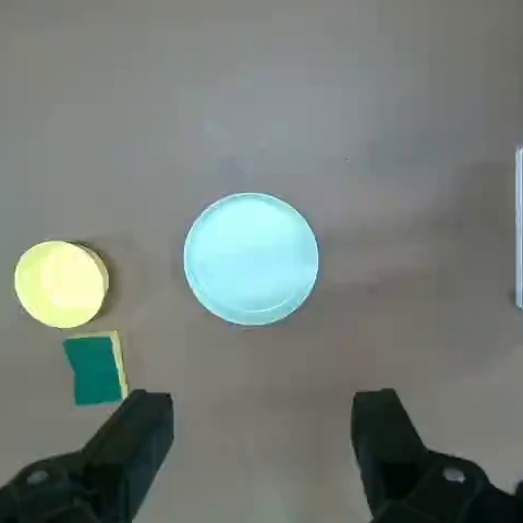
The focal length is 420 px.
Please check if the sponge seen at (94, 353)'s width goes beyond 1in.
yes
What is the length of the sponge seen at (94, 353) at its widest or tallest, whichever is longer?
4.2in
